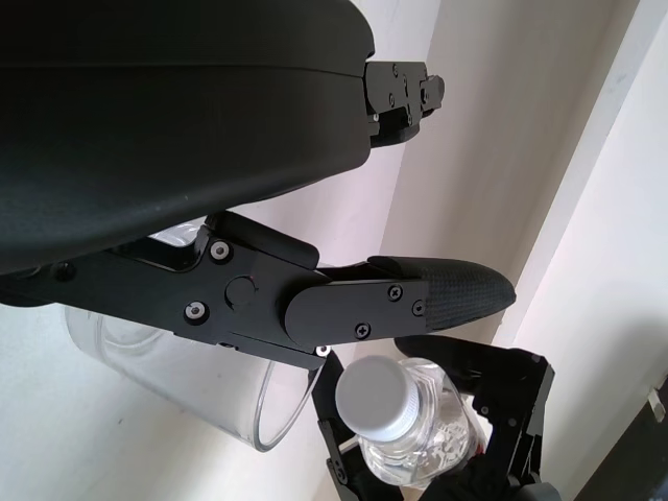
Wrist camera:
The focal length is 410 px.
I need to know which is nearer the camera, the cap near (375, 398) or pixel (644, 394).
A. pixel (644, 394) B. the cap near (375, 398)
B
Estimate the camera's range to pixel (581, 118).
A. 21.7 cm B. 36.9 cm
B
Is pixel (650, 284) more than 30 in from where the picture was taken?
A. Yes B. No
B
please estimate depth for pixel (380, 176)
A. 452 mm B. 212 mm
A
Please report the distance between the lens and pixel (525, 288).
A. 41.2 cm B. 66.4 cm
A
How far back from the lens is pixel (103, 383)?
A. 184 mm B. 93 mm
A
